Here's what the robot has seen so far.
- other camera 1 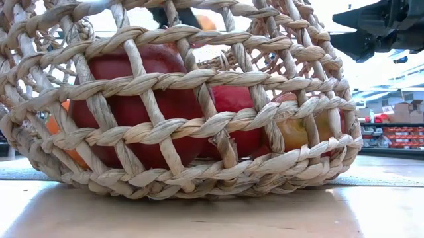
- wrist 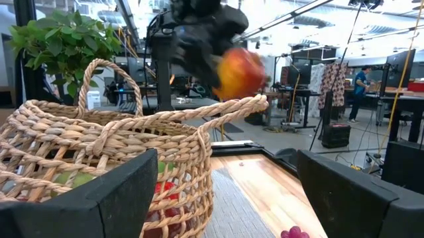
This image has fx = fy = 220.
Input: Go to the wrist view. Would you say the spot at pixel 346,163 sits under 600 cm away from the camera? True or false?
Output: true
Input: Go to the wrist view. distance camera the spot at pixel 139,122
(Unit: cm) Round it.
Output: 21 cm
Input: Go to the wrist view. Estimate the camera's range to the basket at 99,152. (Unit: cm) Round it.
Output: 19 cm
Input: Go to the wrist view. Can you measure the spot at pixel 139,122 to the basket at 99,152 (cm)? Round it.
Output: 4 cm
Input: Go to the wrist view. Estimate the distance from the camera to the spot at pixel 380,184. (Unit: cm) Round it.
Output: 7 cm
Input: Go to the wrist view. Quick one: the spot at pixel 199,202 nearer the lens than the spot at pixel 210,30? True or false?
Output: true
